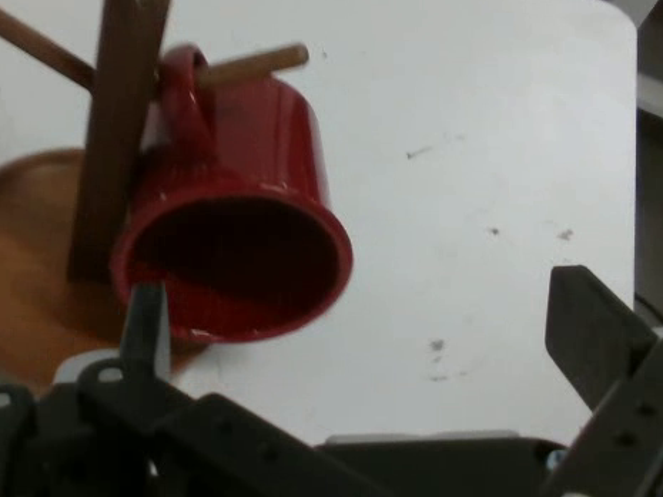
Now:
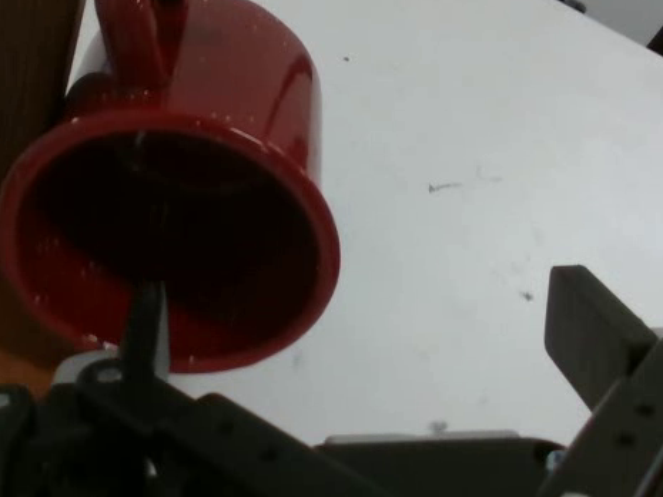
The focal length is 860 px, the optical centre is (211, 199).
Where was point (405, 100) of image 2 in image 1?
[378, 83]
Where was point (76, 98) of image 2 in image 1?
[149, 168]
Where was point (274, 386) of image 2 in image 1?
[313, 343]
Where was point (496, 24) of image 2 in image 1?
out of view
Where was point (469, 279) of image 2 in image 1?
[448, 229]
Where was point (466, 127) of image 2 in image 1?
[431, 98]
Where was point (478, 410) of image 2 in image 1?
[465, 332]
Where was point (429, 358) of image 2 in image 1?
[424, 298]
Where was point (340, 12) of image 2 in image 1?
[313, 11]
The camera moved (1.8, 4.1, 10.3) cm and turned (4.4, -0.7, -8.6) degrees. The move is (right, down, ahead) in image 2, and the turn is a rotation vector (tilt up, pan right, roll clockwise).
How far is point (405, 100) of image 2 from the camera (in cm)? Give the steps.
Match in image 1: (378, 83)
Lens distortion: small
Without the rotation = (378, 83) rotated by (-4.4, 0.7, 8.6) degrees = (398, 176)
Disparity in y = 176 - 100 = 76 px
Pixels from centre = 176 - 199 = -23 px
Depth = (focal length * move down - pixels from centre * move ahead) / disparity = (860 * 4.1 - (-23) * 10.3) / 76 = (3526 - (-236.9)) / 76 = 3762.9 / 76 = 49.5 cm
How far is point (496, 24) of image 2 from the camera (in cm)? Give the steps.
Match in image 1: out of view, so can't triangulate
Depth: about 58.8 cm
